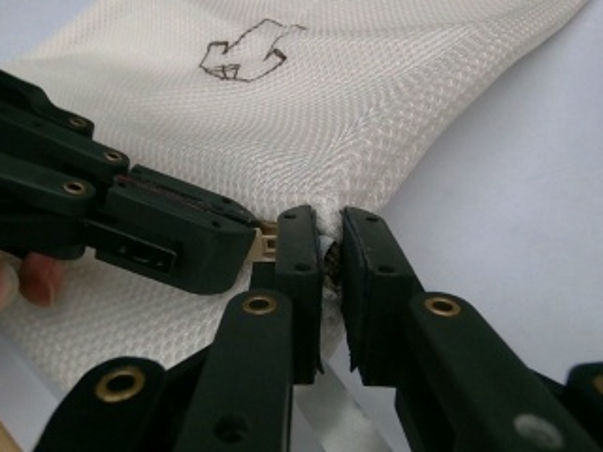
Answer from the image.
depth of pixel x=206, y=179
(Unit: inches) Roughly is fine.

6 in.

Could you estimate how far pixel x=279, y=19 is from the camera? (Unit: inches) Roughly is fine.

10 in.

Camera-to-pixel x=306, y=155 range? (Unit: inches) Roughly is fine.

6 in.

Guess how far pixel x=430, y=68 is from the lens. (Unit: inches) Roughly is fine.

7 in.

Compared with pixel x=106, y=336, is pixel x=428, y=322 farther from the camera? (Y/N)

N.

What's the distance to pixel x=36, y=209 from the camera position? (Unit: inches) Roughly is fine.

4 in.

